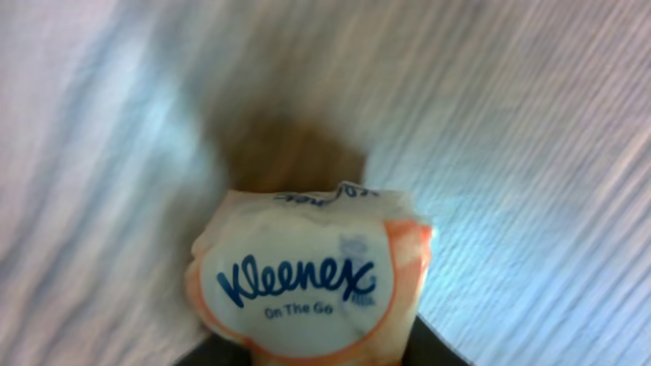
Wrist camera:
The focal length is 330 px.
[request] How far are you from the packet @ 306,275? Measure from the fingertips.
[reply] 3.5 centimeters
